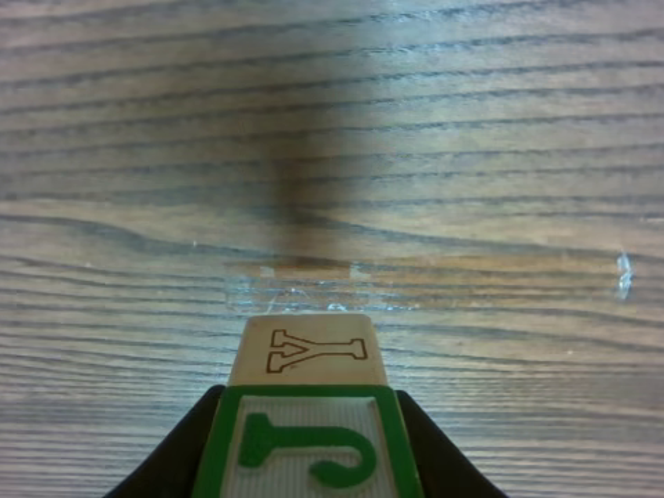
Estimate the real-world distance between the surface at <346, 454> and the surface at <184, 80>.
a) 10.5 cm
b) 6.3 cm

a

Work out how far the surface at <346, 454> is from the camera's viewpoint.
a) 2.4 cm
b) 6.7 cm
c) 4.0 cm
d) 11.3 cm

b

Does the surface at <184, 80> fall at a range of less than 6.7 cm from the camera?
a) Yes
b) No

b

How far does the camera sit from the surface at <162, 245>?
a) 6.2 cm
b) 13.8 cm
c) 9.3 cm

b

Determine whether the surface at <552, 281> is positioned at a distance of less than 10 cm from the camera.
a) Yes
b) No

b

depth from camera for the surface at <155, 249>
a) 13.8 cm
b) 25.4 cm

a

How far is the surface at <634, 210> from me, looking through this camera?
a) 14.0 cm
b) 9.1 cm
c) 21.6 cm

a

